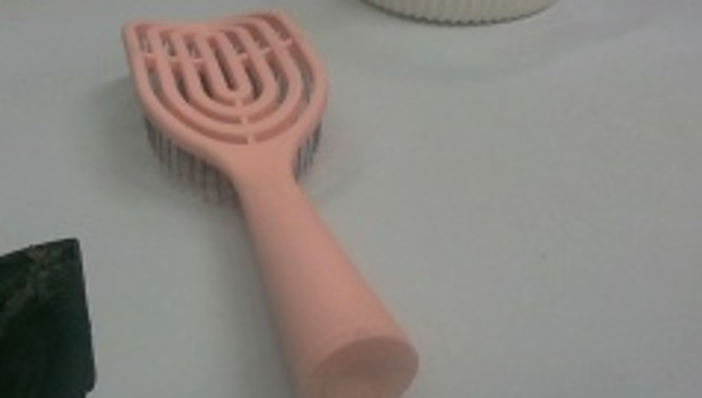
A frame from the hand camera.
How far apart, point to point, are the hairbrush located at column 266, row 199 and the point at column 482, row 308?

0.079 m

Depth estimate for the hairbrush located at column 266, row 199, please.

0.207 m

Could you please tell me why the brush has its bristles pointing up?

The bristles are actually pointing down, towards the surface.

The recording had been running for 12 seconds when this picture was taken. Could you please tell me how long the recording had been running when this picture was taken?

It had been running for 12 seconds.

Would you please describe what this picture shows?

A pink hairbrush with a vented head lies on a pale surface, with part of a dark object at the left and the ribbed edge of a cream-coloured object at the top.

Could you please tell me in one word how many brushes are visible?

One

